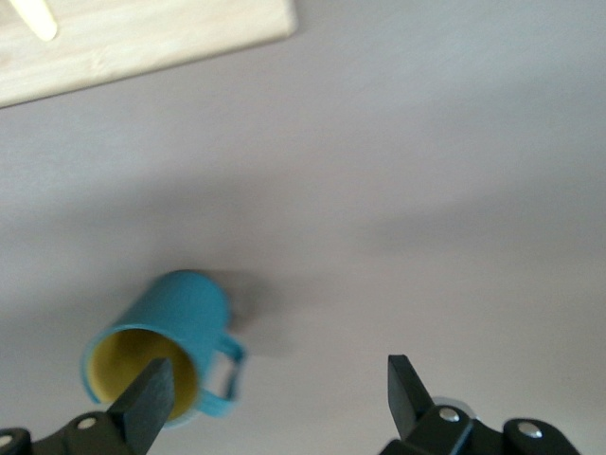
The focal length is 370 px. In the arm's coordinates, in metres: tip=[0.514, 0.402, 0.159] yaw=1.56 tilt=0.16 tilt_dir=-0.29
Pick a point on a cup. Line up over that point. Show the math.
Cup: at (177, 321)
Spot straight below the gripper: (298, 250)
Gap right in the picture ~ -0.075 m
Gap up in the picture ~ -0.019 m
Picture right, in the arm's axes = (cos(yaw), sin(yaw)) = (cos(1.56), sin(1.56)) = (0.011, 1.000)
Picture up, in the arm's axes = (-sin(yaw), cos(yaw)) = (-1.000, 0.011)
Move = gap right * picture right + gap up * picture up = -0.075 * (0.011, 1.000) + (-0.019) * (-1.000, 0.011) = (0.018, -0.075) m
New position = tip + move = (0.514, 0.402) + (0.018, -0.075) = (0.532, 0.327) m
Length of the move = sqrt(0.018**2 + (-0.075)**2) = 0.077 m
Lined up to begin with (within 0.02 m)? 0.077 >= 0.02, so no
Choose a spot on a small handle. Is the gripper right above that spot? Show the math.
Small handle: at (218, 407)
Spot straight below the gripper: (298, 250)
Gap right in the picture ~ -0.059 m
Gap up in the picture ~ -0.101 m
Picture right, in the arm's axes = (cos(yaw), sin(yaw)) = (cos(1.56), sin(1.56)) = (0.011, 1.000)
Picture up, in the arm's axes = (-sin(yaw), cos(yaw)) = (-1.000, 0.011)
Move = gap right * picture right + gap up * picture up = -0.059 * (0.011, 1.000) + (-0.101) * (-1.000, 0.011) = (0.100, -0.060) m
New position = tip + move = (0.514, 0.402) + (0.100, -0.060) = (0.614, 0.342) m
Length of the move = sqrt(0.100**2 + (-0.060)**2) = 0.117 m
Lined up (within 0.02 m)? 0.117 >= 0.02, so no
